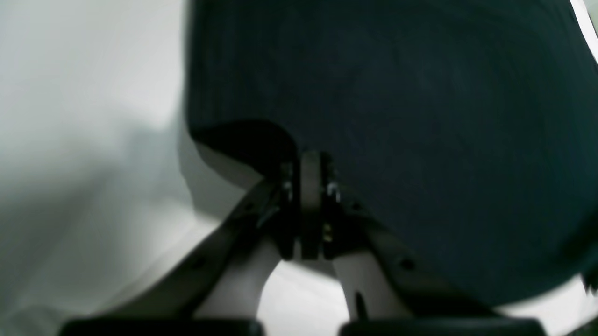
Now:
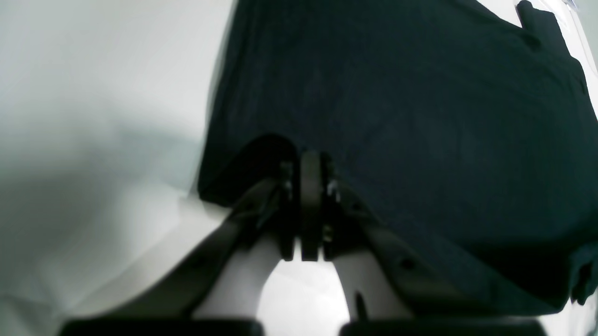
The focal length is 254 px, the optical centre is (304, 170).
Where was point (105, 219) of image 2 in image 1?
[106, 168]
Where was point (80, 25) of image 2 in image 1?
out of view
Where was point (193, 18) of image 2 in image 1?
out of view
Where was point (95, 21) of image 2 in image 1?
out of view
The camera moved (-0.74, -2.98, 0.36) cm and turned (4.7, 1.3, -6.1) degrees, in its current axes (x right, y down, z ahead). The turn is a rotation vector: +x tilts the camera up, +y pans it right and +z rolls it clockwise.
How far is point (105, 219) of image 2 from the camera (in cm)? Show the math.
Same point in image 1: (106, 168)
Lens distortion: small
Without the rotation = (106, 168) rotated by (-4.7, -1.3, 6.1) degrees = (97, 167)
Parallax in y = 167 - 219 = -52 px
Pixels from centre = 167 - 170 = -3 px
Depth = (focal length * move down - pixels from centre * move ahead) / parallax = (254 * (-2.98) - (-3) * 0.36) / (-52) = (-756.92 - (-1.08)) / (-52) = -755.84 / (-52) = 14.5 cm
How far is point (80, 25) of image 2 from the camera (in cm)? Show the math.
Same point in image 1: out of view, so can't triangulate
Depth by eye ~ 16.3 cm
